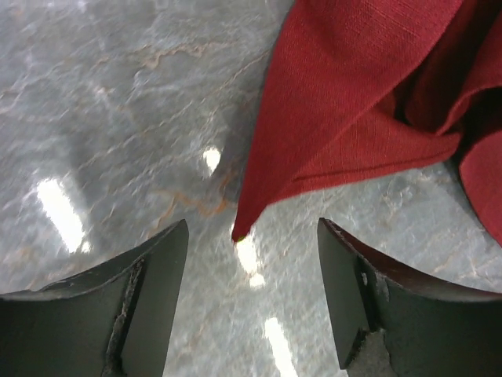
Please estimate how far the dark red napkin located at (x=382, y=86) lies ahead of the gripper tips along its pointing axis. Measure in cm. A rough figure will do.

4

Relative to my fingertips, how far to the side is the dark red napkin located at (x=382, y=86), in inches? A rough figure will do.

right by 2

